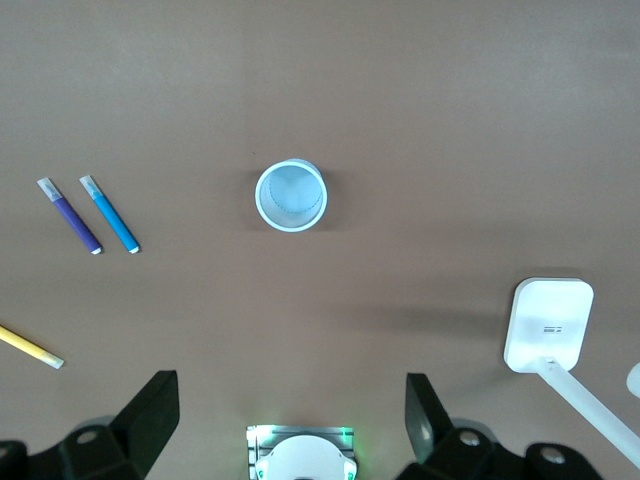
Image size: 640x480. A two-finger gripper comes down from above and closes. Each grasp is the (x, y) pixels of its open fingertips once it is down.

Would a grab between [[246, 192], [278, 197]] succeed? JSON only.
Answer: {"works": true}

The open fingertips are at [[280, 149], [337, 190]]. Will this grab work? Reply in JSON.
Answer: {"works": false, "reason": "slips"}

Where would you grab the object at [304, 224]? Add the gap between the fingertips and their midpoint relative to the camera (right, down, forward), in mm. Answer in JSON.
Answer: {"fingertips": [[270, 229], [332, 206]], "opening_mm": 90, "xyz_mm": [-28, -31, 519]}

